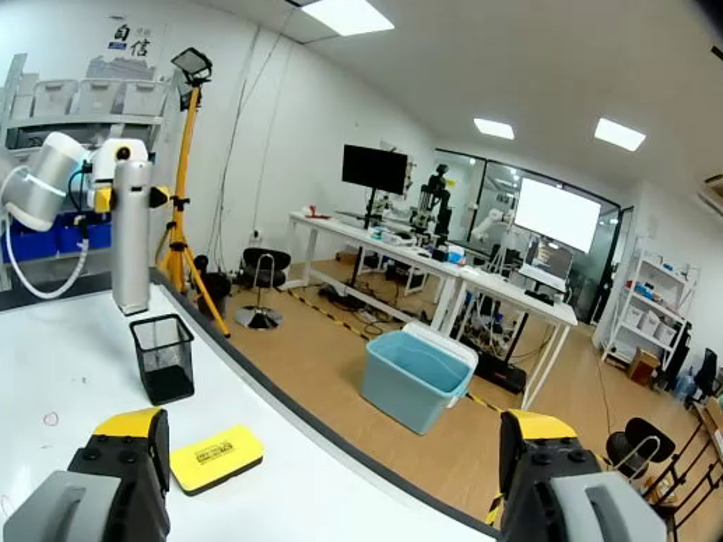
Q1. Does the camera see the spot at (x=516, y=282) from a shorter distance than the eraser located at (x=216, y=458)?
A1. no

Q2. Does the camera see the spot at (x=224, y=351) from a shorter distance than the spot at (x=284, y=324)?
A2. yes

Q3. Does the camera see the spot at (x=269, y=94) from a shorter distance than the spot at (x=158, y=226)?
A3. no

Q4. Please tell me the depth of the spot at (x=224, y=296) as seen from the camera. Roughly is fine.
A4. 1.9m

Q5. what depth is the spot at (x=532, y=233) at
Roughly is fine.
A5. 2.0m

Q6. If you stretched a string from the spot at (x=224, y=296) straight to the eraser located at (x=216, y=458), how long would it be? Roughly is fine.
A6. 1.9m

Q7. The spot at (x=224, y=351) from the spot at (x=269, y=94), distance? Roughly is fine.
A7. 2.8m

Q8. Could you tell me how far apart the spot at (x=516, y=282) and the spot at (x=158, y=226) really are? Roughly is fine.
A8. 2.8m

